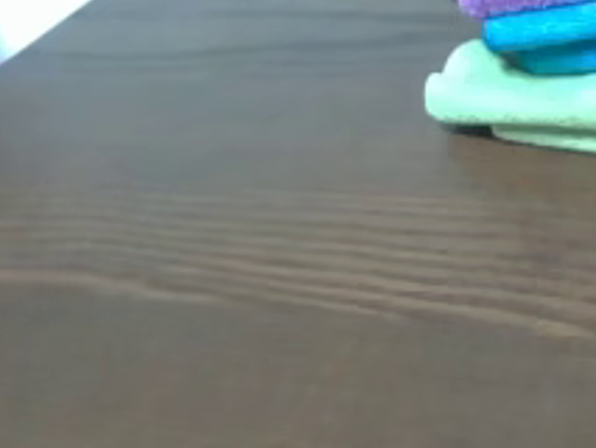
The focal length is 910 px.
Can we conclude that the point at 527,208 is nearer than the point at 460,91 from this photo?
Yes

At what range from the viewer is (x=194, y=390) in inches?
14.02

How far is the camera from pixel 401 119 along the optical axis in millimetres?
479

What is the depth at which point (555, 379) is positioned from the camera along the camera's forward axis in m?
0.303

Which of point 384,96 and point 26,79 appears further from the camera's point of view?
point 26,79

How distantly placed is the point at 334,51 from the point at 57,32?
0.228 m

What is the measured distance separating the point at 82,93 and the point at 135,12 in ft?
0.377

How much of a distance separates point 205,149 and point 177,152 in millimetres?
15

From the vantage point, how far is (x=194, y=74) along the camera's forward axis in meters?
0.588

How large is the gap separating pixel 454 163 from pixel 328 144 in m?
0.074

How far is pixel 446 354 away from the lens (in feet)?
1.083

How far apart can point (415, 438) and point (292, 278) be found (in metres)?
0.111

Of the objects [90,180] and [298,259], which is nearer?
[298,259]

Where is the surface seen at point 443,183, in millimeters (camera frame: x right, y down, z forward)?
(67, -19, 421)

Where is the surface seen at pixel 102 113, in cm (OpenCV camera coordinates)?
(-10.6, -6.1, 57.5)

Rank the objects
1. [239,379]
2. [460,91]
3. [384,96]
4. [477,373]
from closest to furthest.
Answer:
1. [477,373]
2. [239,379]
3. [460,91]
4. [384,96]

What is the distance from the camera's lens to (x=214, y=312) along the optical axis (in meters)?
0.391

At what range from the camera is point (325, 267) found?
395 mm

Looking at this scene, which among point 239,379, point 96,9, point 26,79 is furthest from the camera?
point 96,9

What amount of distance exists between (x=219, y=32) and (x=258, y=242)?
247 mm

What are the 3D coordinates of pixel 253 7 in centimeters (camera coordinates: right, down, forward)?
(-2.5, -14.2, 65.1)

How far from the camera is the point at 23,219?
0.497 metres

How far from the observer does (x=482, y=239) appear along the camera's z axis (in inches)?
14.87
